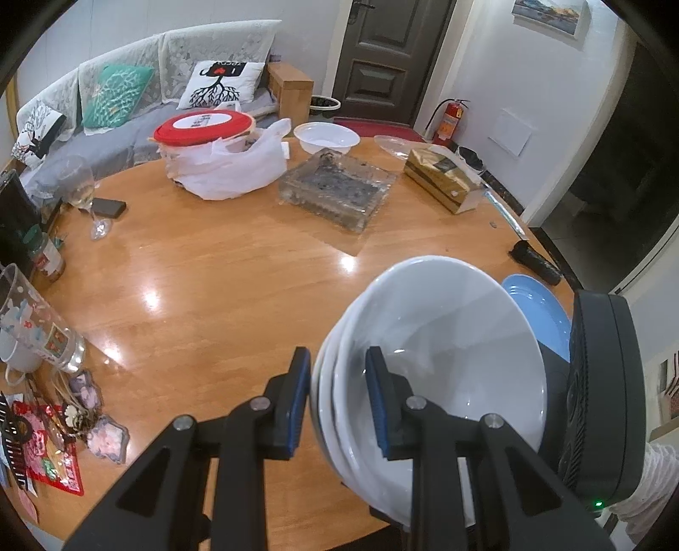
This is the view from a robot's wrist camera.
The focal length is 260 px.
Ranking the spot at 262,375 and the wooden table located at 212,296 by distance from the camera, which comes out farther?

wooden table located at 212,296

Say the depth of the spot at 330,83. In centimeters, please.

135.3

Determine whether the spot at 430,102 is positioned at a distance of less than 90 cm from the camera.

no

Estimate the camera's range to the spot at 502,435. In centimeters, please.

5.7

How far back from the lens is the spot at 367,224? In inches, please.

14.6

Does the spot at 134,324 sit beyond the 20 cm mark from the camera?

yes

